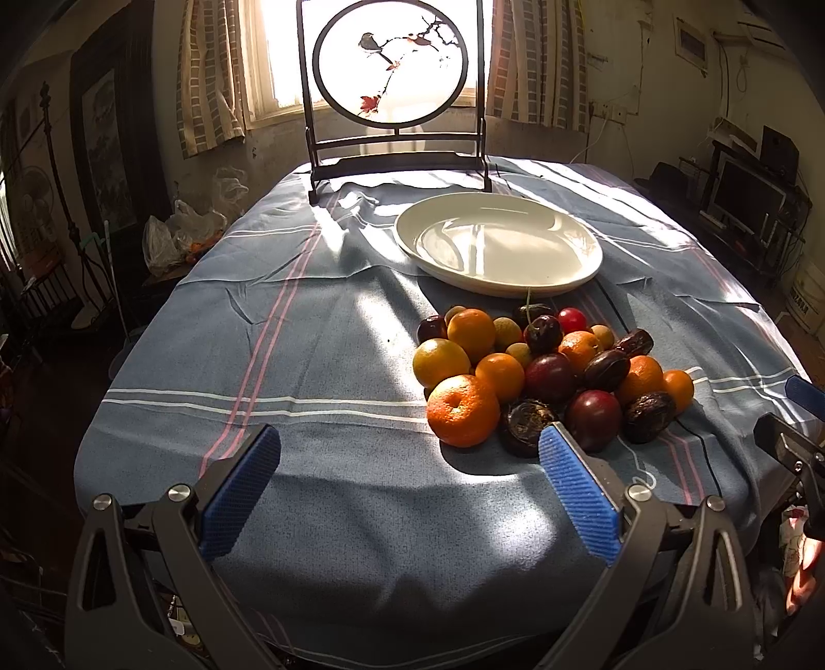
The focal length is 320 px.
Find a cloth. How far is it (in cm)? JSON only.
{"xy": [385, 548], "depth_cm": 14.0}
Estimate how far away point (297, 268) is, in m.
0.37
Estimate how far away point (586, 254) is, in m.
0.34
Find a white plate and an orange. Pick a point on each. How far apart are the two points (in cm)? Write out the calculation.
White plate: at (482, 243), depth ≈ 38.6 cm
Orange: at (462, 408), depth ≈ 18.1 cm
Gap in the image plane ≈ 17.5 cm
Depth gap = 38.6 - 18.1 = 20.5 cm
Distance = √(gap in the image plane² + depth gap²) = √(17.5² + 20.5²) = 27.0 cm
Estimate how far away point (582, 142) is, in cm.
104.3
